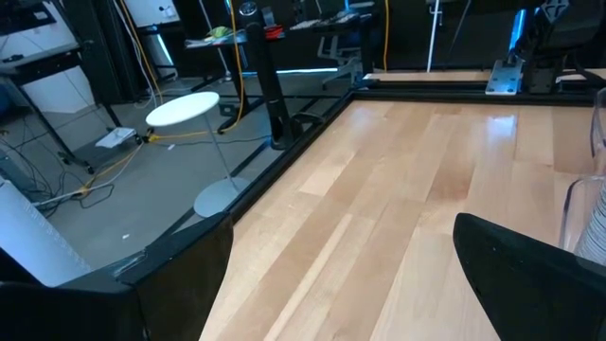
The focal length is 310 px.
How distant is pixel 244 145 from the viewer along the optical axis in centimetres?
284.4

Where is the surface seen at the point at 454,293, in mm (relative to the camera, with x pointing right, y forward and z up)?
(147, 299, -117)

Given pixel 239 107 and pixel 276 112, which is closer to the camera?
pixel 276 112

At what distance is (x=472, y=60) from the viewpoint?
38.87 inches

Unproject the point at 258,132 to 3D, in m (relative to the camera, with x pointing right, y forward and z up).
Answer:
(-0.459, 3.009, 0.410)

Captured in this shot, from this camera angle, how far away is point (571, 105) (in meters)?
0.534

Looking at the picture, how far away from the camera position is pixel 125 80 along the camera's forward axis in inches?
177.17

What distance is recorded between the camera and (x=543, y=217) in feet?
1.156

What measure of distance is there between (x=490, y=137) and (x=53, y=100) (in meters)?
5.476

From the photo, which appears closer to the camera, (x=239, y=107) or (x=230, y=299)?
(x=230, y=299)

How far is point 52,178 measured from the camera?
124.16 inches

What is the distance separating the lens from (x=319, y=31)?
2.286m

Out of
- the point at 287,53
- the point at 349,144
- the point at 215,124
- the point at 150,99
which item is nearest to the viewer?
the point at 349,144

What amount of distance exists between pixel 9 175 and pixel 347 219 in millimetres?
3863

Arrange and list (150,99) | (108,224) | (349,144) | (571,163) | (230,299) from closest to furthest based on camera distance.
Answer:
(230,299)
(571,163)
(349,144)
(108,224)
(150,99)

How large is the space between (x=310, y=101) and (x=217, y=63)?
2356mm

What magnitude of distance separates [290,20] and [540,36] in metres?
2.479

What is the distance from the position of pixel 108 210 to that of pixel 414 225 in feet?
8.729

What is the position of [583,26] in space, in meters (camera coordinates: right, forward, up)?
(0.416, 0.456, 0.222)

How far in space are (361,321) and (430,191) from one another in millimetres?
213

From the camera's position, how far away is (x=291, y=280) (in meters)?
0.352

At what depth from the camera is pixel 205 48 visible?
9.776ft
